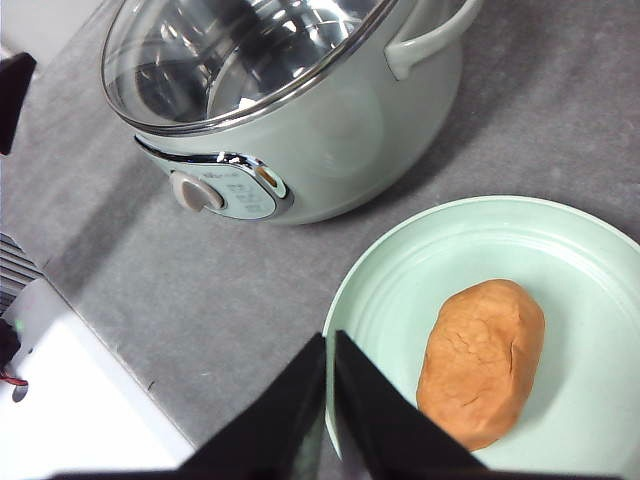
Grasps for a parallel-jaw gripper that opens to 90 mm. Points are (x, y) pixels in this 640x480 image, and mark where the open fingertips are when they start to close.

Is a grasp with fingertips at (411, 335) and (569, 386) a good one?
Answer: Yes

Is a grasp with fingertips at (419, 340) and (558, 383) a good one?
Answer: Yes

